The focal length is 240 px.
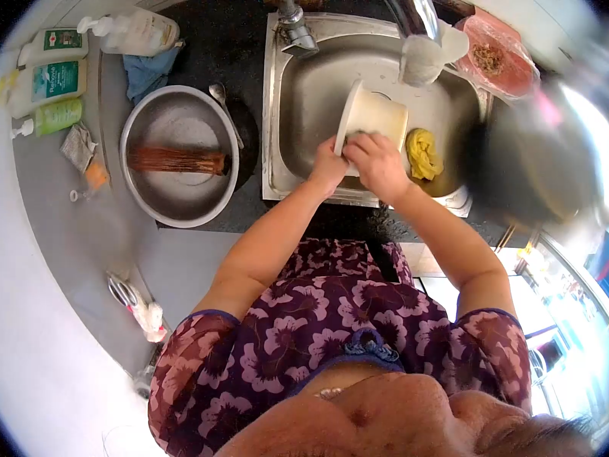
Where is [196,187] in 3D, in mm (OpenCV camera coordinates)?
(-243, -92, 482)

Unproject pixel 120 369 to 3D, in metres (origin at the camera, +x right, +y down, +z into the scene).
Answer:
(-0.559, 0.417, 0.440)

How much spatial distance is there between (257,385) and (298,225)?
26.7 cm

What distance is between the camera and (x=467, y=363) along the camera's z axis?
0.143m

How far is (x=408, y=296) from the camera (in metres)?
0.249

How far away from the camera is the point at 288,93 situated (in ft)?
1.712

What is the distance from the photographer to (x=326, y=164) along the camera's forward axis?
382 mm

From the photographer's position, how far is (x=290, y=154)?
1.898ft

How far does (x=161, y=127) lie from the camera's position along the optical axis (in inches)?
17.76

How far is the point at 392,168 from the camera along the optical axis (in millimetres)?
344

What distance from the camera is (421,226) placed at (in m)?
0.332

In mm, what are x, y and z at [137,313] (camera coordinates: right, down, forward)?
(-499, 248, 533)

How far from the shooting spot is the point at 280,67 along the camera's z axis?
0.380 m

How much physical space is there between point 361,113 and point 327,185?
145 millimetres
